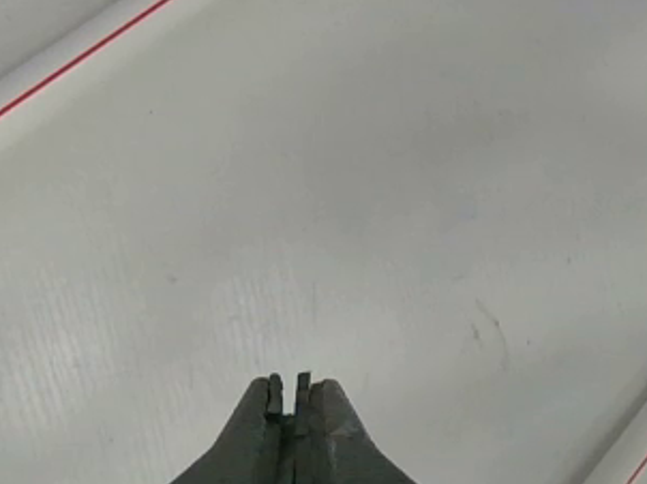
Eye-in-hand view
Please verify whether the lens is less than 600 mm from pixel x=213, y=140.
[A] Yes
[B] No

A

I need to know if pixel x=146, y=238 is closer than 1000 mm to the camera.
[A] No
[B] Yes

B

Say how far pixel x=639, y=427 is from pixel x=480, y=123.
[A] 99 mm
[B] 212 mm

B

